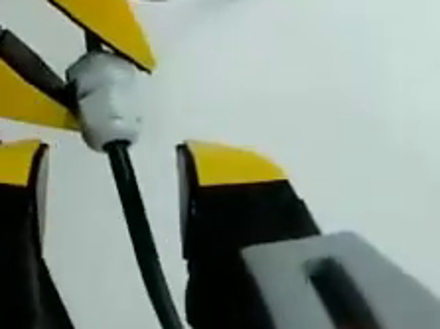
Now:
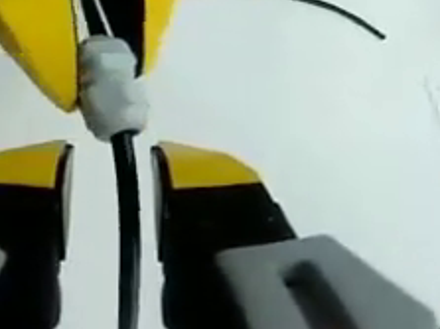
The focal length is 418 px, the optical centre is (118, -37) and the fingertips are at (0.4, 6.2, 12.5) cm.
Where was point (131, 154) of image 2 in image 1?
[128, 165]
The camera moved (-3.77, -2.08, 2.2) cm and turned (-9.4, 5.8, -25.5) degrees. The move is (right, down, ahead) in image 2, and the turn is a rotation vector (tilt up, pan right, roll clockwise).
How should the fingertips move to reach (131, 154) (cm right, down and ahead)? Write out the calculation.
In image 1: (128, 165)
Lens distortion: large, but it has little effect on this depth
With the camera's turn undone = (128, 165) rotated by (9.4, -5.8, 25.5) degrees = (18, 67)
Disparity in x = 18 - 131 = -113 px
Pixels from centre = 18 - 118 = -100 px
Depth = (focal length * move right - pixels from centre * move ahead) / disparity = (418 * (-3.77) - (-100) * 2.2) / (-113) = (-1575.86 - (-220)) / (-113) = -1355.86 / (-113) = 12.0 cm
Right of the camera: about 0.4 cm
Down from the camera: about 5.9 cm
From the fingertips = (right, down, depth) - fingertips = (0.4, 5.9, 12.0) - (0.4, 6.2, 12.5) = (0.0, -0.3, -0.5) cm
Between the fingers? yes
